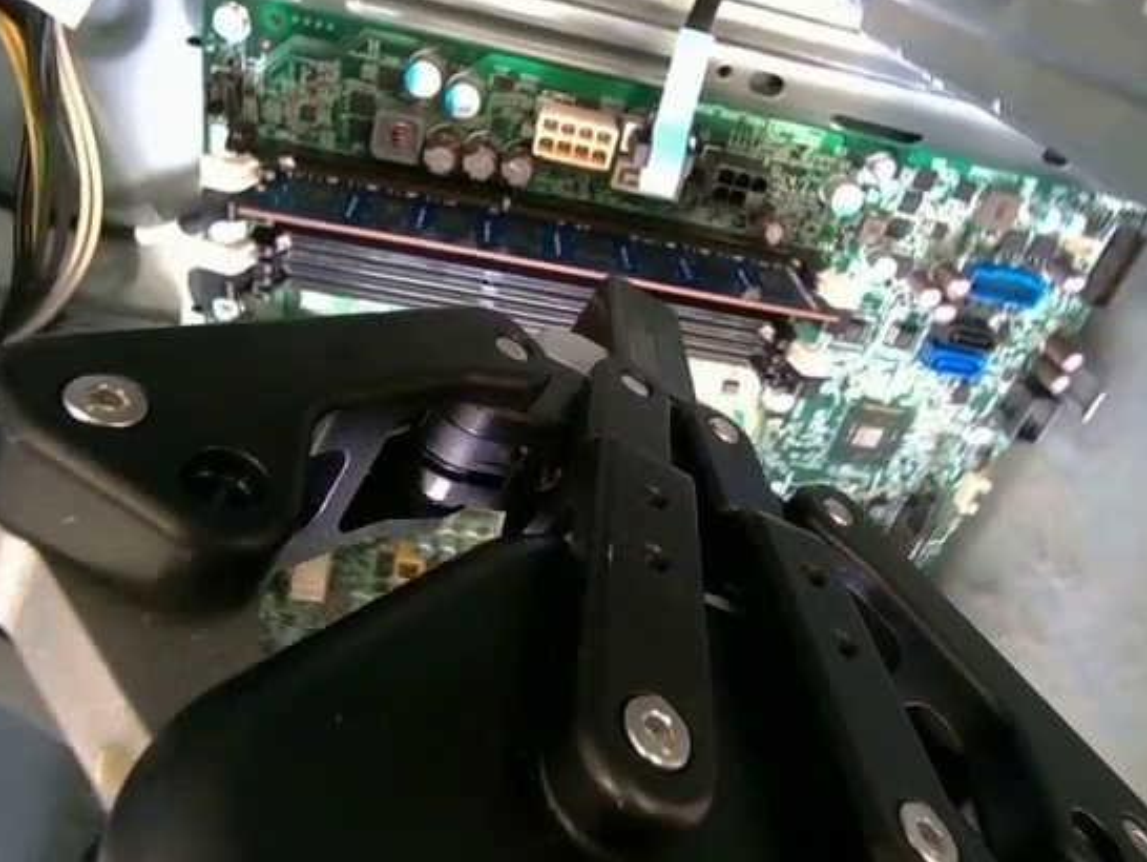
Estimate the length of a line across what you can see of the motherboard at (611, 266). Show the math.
Actual size ≈ 23.1 cm
Endpoints: (269, 173), (1098, 398)
Apparent size = √((1098 - 269)² + (398 - 173)²) = 859 px
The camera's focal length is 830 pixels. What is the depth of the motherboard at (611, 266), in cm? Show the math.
Distance from the camera = focal length · actual size / apparent size = 830 · 23.1 / 859 = 22.3 cm
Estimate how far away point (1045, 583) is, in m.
0.247
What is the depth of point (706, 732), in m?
0.064
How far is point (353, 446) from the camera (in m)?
0.093
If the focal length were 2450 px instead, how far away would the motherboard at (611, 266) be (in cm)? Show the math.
Distance from the camera = focal length · actual size / apparent size = 2450 · 23.1 / 859 = 65.9 cm
